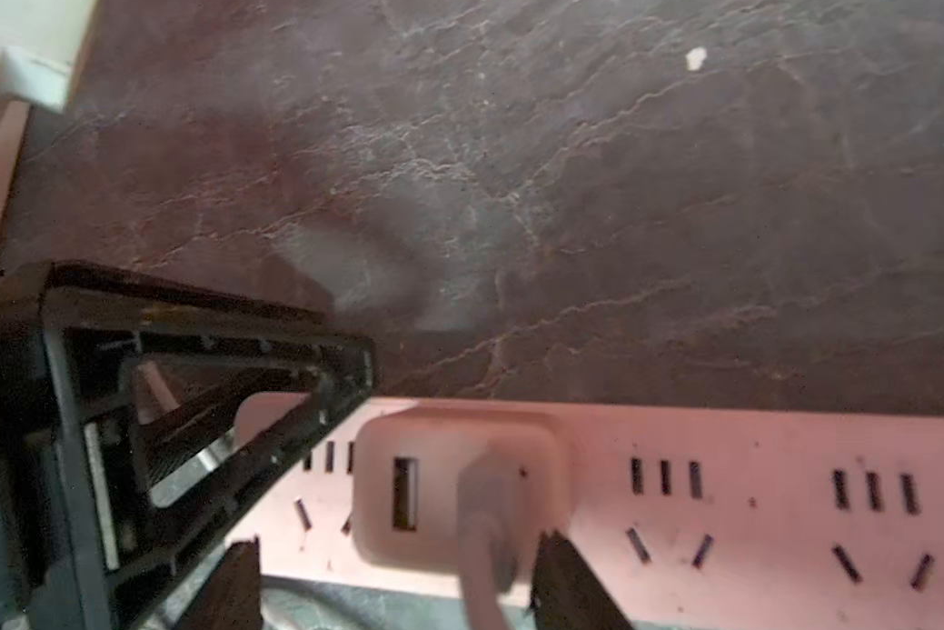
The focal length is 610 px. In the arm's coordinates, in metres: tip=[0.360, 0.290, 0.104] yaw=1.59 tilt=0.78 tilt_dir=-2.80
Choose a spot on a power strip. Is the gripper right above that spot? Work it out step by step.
Power strip: at (848, 529)
Where the gripper would land: (422, 555)
Offset right in the image ≈ 0.082 m
Offset up in the image ≈ 0.001 m
Image right, in the arm's axes = (cos(yaw), sin(yaw)) = (cos(1.59), sin(1.59)) = (-0.019, 1.000)
Image up, in the arm's axes = (-sin(yaw), cos(yaw)) = (-1.000, -0.019)
Move = offset right · image right + offset up · image up = 0.082 · (-0.019, 1.000) + 0.001 · (-1.000, -0.019) = (-0.003, 0.082) m
New position = tip + move = (0.360, 0.290) + (-0.003, 0.082) = (0.357, 0.372) m
Length of the move = √((-0.003)² + 0.082²) = 0.082 m
Lined up (within 0.02 m)? 0.082 ≥ 0.02, so no
